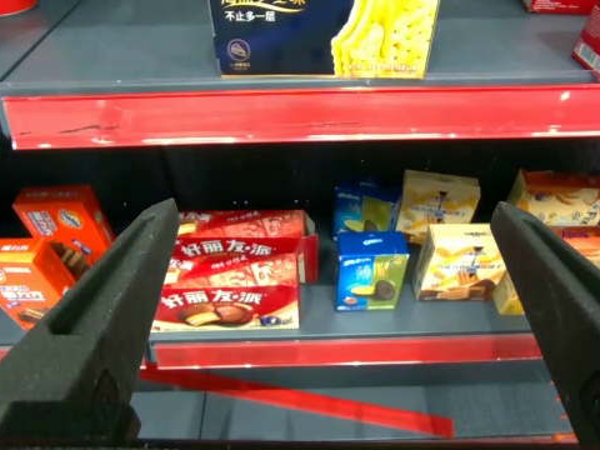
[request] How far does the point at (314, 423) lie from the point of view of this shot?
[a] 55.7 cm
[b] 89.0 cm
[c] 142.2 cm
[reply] b
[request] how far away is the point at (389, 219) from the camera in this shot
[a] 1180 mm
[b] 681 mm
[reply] b
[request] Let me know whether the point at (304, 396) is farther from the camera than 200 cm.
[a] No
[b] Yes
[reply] a
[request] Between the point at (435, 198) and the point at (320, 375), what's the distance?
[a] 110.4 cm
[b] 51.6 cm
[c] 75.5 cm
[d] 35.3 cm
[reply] b
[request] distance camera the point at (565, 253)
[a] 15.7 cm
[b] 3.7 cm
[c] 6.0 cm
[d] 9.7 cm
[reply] d
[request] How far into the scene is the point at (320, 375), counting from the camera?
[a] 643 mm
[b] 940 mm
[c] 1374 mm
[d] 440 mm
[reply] b
